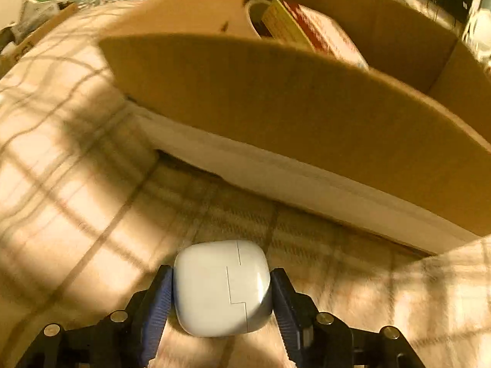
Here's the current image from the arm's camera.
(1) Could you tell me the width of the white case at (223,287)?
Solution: 45mm.
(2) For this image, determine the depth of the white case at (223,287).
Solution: 102mm.
